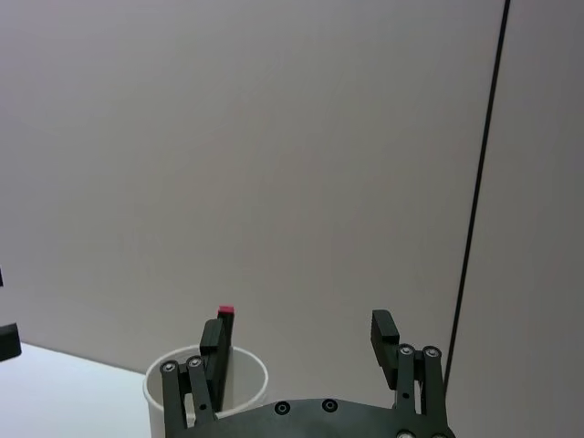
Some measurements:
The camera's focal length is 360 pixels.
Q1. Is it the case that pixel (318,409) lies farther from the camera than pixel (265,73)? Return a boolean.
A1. false

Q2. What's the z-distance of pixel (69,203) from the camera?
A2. 17.0 inches

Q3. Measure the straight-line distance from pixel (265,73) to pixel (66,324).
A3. 15.7 inches

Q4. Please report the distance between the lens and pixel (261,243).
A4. 14.5 inches

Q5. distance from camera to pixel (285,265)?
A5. 14.3 inches

